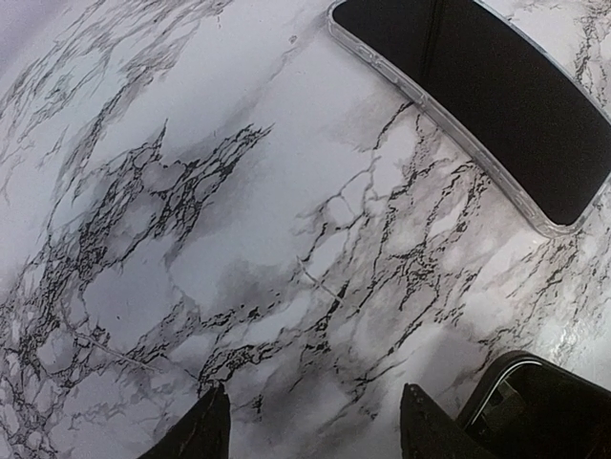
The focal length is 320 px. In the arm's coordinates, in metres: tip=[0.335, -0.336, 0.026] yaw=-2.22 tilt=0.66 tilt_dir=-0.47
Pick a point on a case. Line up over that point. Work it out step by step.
Case: pixel (410, 88)
Going straight down, the gripper lands at: (321, 390)
Error right in the picture: about 0.041 m
Error up in the picture: about 0.116 m
Picture right, in the arm's axes = (cos(yaw), sin(yaw)) = (cos(-2.22), sin(-2.22)) = (-0.605, -0.797)
Picture up, in the arm's axes = (-sin(yaw), cos(yaw)) = (0.797, -0.605)
Move = error right * picture right + error up * picture up = 0.041 * (-0.605, -0.797) + 0.116 * (0.797, -0.605) = (0.068, -0.103) m
Target = tip + move = (0.335, -0.336) + (0.068, -0.103) = (0.403, -0.439) m
Distance to move = sqrt(0.068^2 + (-0.103)^2) = 0.123 m
Lined up before the move (within 0.02 m)? 0.123 >= 0.02, so no
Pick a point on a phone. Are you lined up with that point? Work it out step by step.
Phone: pixel (503, 99)
Going straight down, the gripper lands at: (321, 390)
Error right in the picture: about 0.081 m
Error up in the picture: about 0.110 m
Picture right, in the arm's axes = (cos(yaw), sin(yaw)) = (cos(-2.22), sin(-2.22)) = (-0.605, -0.797)
Picture up, in the arm's axes = (-sin(yaw), cos(yaw)) = (0.797, -0.605)
Move = error right * picture right + error up * picture up = 0.081 * (-0.605, -0.797) + 0.110 * (0.797, -0.605) = (0.039, -0.131) m
Target = tip + move = (0.335, -0.336) + (0.039, -0.131) = (0.374, -0.467) m
Distance to move = sqrt(0.039^2 + (-0.131)^2) = 0.137 m
Lined up (within 0.02 m)? 0.137 >= 0.02, so no
